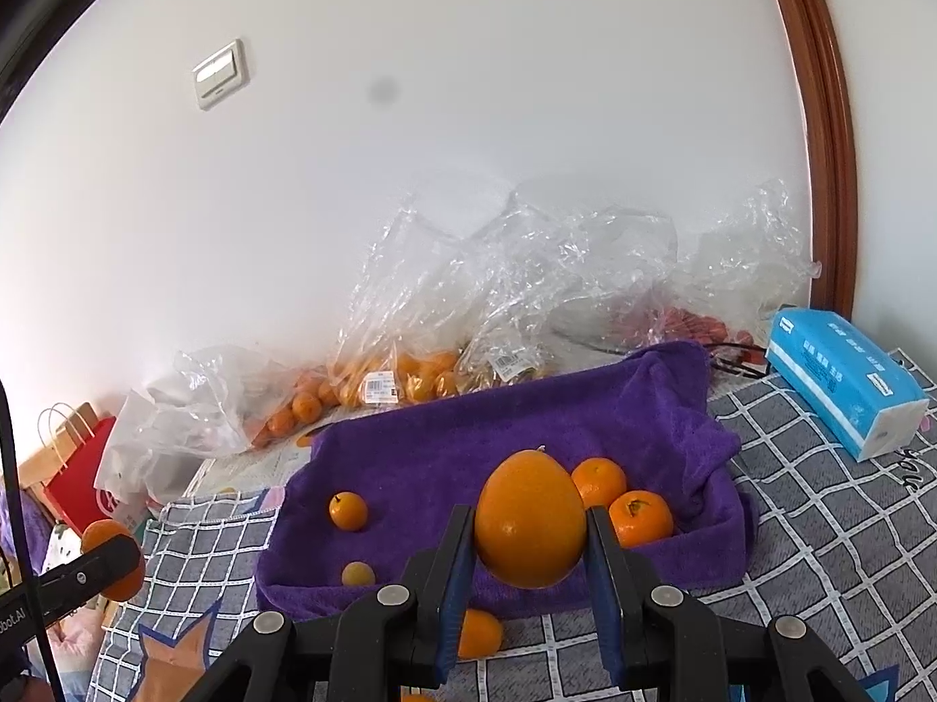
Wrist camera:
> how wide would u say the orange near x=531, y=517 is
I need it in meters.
About 0.029 m, judging by the image.
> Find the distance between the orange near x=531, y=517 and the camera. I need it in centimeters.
10.4 cm.
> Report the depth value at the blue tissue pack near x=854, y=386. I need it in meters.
It's roughly 0.247 m from the lens.
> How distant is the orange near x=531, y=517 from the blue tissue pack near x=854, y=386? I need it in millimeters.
It's about 289 mm.
